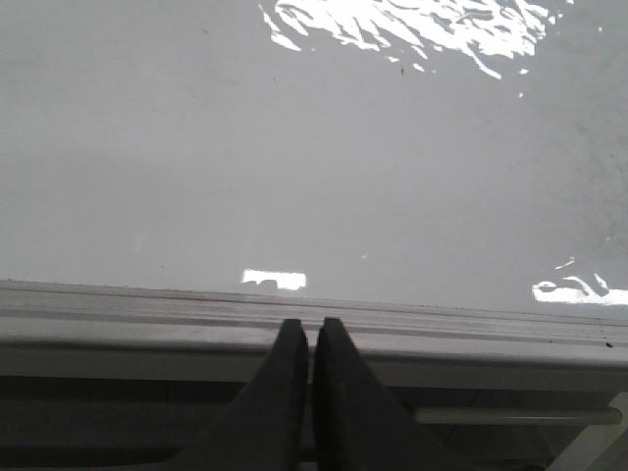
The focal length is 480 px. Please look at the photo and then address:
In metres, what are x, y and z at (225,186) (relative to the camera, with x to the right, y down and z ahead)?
(-0.033, -0.011, 0.180)

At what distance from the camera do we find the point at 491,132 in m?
0.204

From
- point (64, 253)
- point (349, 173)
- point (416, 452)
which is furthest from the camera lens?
point (349, 173)

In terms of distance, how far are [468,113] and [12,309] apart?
182 millimetres

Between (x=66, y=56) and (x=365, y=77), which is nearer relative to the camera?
(x=66, y=56)

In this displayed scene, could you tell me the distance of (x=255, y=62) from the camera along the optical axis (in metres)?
0.184

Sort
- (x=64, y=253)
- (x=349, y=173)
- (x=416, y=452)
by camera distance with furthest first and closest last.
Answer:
(x=349, y=173)
(x=64, y=253)
(x=416, y=452)

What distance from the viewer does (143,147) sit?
0.574 feet

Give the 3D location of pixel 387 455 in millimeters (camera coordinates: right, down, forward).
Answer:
(10, 32, 64)

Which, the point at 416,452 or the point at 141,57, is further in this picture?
the point at 141,57

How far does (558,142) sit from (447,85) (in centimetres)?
5.6

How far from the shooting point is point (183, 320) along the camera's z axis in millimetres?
168

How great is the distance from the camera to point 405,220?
19.5 cm

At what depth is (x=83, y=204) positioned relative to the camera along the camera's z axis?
0.558ft

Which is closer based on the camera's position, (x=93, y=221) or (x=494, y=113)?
(x=93, y=221)

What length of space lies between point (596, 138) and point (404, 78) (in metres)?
0.092

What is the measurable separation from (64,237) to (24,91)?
0.052 metres

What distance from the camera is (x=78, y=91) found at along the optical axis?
17.1 centimetres

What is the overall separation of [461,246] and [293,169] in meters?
0.076

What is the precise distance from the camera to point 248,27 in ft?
0.605

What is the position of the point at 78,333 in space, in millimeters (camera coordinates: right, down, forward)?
(-76, 38, 157)

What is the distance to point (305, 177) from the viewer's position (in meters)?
0.187

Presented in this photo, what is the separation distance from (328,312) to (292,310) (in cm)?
1.4
